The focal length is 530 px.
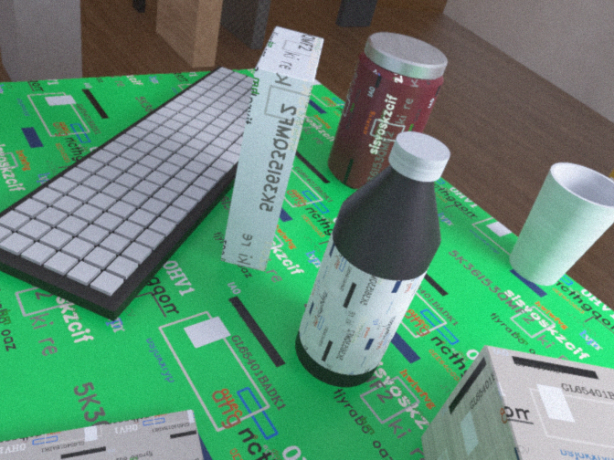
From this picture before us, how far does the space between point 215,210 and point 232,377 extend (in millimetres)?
183

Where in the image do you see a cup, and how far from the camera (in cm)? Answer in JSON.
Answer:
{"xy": [566, 222], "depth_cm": 47.0}

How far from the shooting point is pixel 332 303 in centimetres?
33.3

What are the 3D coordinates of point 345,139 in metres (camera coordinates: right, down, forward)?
(0.040, -0.094, 0.550)

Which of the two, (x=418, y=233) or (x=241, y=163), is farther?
(x=241, y=163)

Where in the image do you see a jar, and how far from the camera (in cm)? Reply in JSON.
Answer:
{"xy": [384, 104], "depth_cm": 50.8}

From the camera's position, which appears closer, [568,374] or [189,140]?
[568,374]

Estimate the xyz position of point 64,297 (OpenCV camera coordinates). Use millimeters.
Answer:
(-171, 48, 368)

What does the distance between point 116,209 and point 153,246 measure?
2.13 inches

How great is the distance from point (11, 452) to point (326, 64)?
2.512 meters

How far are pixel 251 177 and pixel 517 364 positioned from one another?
0.700ft

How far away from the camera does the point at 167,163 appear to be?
1.645 ft

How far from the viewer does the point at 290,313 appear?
0.413 m

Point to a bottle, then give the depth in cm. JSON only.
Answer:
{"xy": [373, 265], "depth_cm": 30.2}

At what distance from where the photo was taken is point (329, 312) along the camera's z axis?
0.337 metres

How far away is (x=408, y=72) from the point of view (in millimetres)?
489

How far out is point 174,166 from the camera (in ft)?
1.643

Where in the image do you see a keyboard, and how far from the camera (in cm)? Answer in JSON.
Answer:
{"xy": [123, 201], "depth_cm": 44.6}

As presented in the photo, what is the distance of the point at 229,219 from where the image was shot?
41.2cm

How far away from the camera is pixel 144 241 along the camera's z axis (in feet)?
1.352

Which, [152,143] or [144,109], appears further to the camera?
[144,109]
